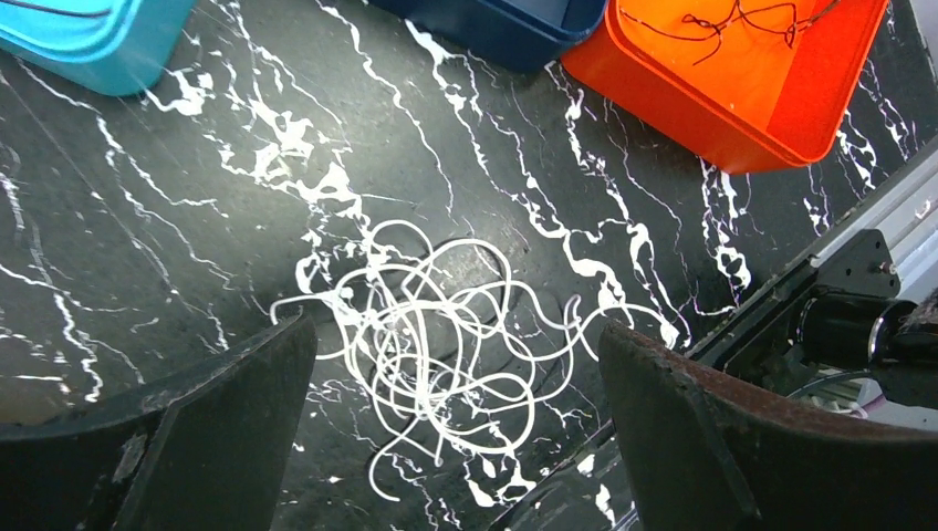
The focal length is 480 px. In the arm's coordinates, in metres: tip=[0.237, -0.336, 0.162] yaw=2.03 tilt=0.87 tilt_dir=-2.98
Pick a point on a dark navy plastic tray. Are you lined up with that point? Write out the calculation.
Dark navy plastic tray: at (516, 32)
Spot straight below the gripper: (377, 287)
Gap right in the image ≈ 0.066 m
Gap up in the image ≈ 0.137 m
Image right, in the arm's axes = (cos(yaw), sin(yaw)) = (cos(2.03), sin(2.03)) = (-0.443, 0.896)
Image up, in the arm's axes = (-sin(yaw), cos(yaw)) = (-0.896, -0.443)
Move = gap right * image right + gap up * image up = 0.066 * (-0.443, 0.896) + 0.137 * (-0.896, -0.443) = (-0.152, -0.002) m
Target = tip + move = (0.237, -0.336) + (-0.152, -0.002) = (0.085, -0.338) m
Length of the move = sqrt((-0.152)^2 + (-0.002)^2) = 0.152 m
Lined up (within 0.02 m)? 0.152 >= 0.02, so no
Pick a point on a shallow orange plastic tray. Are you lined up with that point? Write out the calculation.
Shallow orange plastic tray: at (695, 104)
Spot straight below the gripper: (377, 287)
Gap right in the image ≈ 0.180 m
Gap up in the image ≈ 0.109 m
Image right, in the arm's axes = (cos(yaw), sin(yaw)) = (cos(2.03), sin(2.03)) = (-0.443, 0.896)
Image up, in the arm's axes = (-sin(yaw), cos(yaw)) = (-0.896, -0.443)
Move = gap right * image right + gap up * image up = 0.180 * (-0.443, 0.896) + 0.109 * (-0.896, -0.443) = (-0.177, 0.113) m
Target = tip + move = (0.237, -0.336) + (-0.177, 0.113) = (0.060, -0.223) m
Length of the move = sqrt((-0.177)^2 + 0.113^2) = 0.210 m
Lined up (within 0.02 m)? 0.210 >= 0.02, so no
